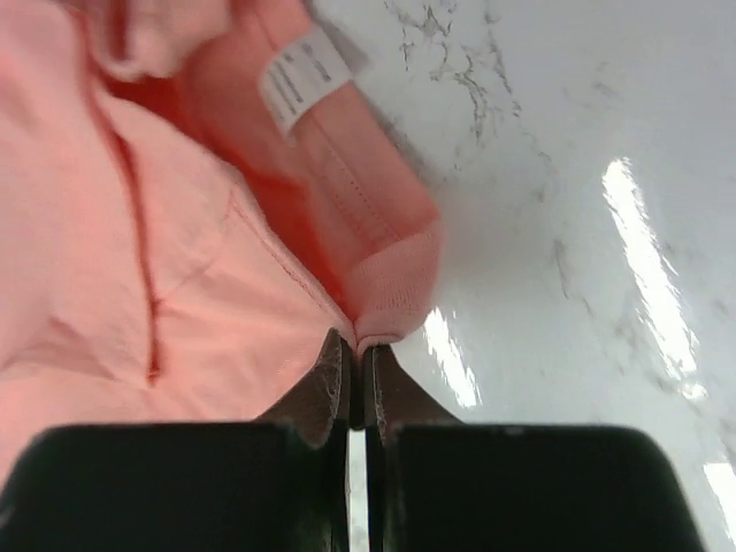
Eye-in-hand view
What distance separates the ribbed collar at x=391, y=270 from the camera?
Approx. 16.0cm.
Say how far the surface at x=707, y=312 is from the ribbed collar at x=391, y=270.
Approx. 10.3cm.
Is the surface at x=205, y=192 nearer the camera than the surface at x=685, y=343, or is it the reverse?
The surface at x=685, y=343.
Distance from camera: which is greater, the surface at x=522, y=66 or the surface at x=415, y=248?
The surface at x=415, y=248.
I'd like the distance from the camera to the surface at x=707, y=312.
Approx. 14.2cm.
